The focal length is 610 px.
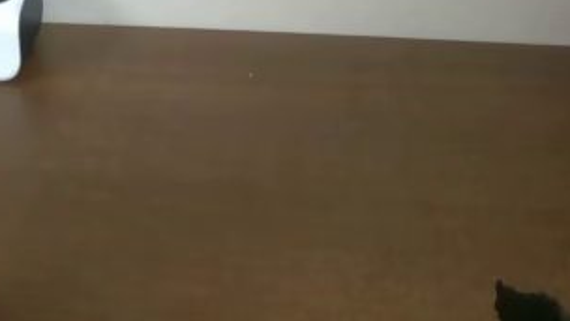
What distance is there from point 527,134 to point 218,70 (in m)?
0.254

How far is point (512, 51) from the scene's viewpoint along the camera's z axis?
62.3cm

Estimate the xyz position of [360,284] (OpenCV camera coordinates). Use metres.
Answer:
(0.039, 0.066, 0.347)

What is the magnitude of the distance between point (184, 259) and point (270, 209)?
70 millimetres

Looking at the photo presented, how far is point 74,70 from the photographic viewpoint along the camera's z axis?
1.723ft

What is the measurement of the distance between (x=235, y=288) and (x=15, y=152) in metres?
0.197

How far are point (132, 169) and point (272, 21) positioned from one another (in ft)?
0.892

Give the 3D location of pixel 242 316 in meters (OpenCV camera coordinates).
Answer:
(-0.023, 0.079, 0.319)

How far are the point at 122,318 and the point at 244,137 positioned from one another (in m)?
0.185

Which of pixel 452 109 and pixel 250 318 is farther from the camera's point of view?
pixel 452 109

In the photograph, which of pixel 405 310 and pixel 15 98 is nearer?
pixel 405 310

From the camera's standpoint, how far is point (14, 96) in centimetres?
47.8

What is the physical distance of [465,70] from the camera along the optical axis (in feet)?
1.914

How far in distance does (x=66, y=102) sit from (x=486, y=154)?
1.061 feet

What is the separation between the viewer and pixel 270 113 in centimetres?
49.0

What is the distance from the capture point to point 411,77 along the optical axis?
56.0cm

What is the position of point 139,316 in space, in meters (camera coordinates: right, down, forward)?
(-0.074, 0.079, 0.310)

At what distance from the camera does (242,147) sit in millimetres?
445

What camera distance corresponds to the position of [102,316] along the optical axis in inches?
12.09

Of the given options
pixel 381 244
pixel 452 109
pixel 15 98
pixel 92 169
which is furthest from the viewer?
pixel 452 109

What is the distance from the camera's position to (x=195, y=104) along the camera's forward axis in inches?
19.34

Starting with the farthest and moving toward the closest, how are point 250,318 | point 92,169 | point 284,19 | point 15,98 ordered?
point 284,19
point 15,98
point 92,169
point 250,318

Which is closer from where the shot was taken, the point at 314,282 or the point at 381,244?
the point at 314,282
